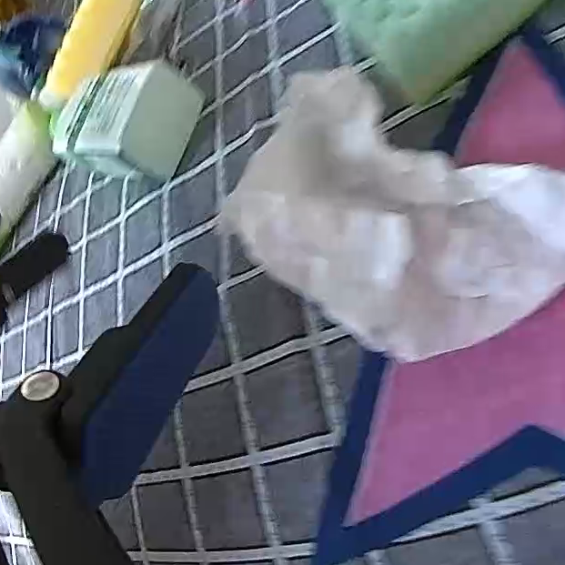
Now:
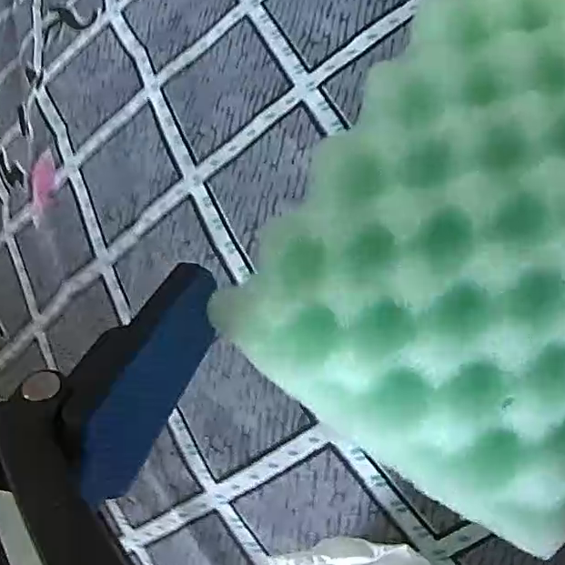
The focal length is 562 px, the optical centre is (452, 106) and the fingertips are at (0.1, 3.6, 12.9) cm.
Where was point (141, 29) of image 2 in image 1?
out of view
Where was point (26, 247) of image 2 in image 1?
[227, 23]
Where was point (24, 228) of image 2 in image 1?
[228, 16]
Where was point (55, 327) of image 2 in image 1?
[231, 56]
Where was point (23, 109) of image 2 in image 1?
out of view
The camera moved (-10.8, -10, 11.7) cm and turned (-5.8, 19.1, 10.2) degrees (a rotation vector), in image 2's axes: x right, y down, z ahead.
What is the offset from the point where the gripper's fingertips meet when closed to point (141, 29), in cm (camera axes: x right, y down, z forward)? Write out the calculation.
Same point in image 1: out of view, so can't triangulate
Depth by eye ≈ 17.6 cm
Right of the camera ≈ -11.0 cm
Down from the camera ≈ -2.7 cm
From the fingertips = (right, down, depth) - fingertips = (-11.0, -2.7, 17.6) - (0.1, 3.6, 12.9) = (-11.1, -6.3, 4.7) cm
Would closing now pinch that exact spot? no
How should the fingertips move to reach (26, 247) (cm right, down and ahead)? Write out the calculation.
Same point in image 1: (227, 23)
Lens distortion: too large to triangulate
Depth by eye ≈ 15.3 cm
Right of the camera ≈ -15.2 cm
Down from the camera ≈ 5.0 cm
From the fingertips = (right, down, depth) - fingertips = (-15.2, 5.0, 15.3) - (0.1, 3.6, 12.9) = (-15.3, 1.4, 2.4) cm
Would closing now pinch that exact spot? no
